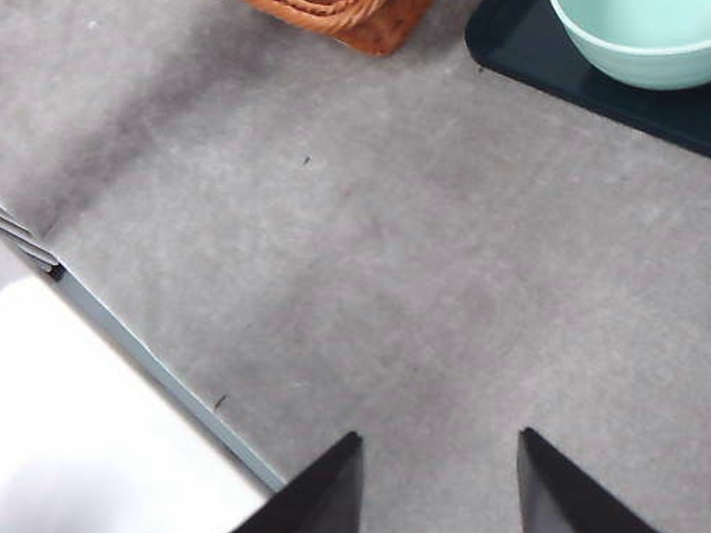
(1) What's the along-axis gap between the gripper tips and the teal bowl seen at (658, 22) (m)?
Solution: Still 0.279 metres.
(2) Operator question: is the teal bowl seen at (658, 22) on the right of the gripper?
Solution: Yes.
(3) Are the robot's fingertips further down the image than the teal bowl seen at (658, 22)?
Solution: Yes.
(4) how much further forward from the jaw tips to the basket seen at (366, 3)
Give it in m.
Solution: About 0.284 metres.
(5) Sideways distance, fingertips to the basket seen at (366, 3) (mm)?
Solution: For the basket seen at (366, 3): 39 millimetres left.
